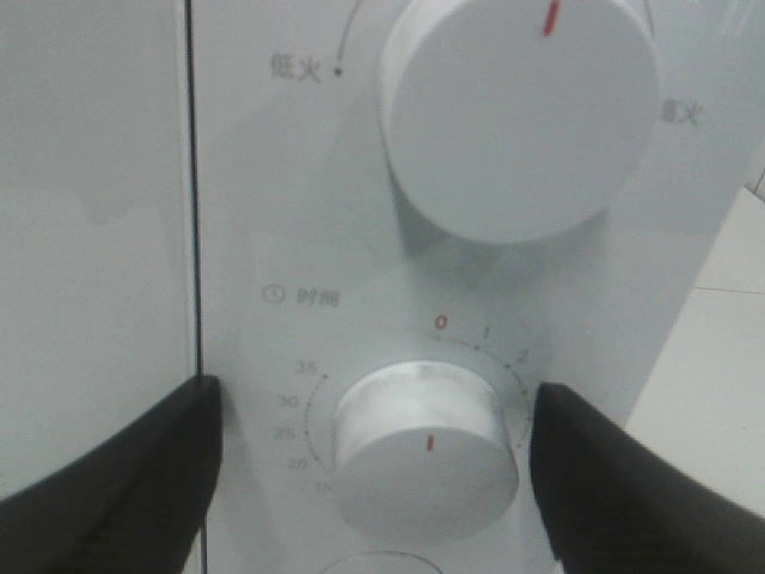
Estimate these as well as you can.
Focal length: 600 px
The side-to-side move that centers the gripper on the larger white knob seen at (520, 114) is 1.7 centimeters right.
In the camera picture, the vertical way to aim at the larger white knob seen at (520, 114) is up.
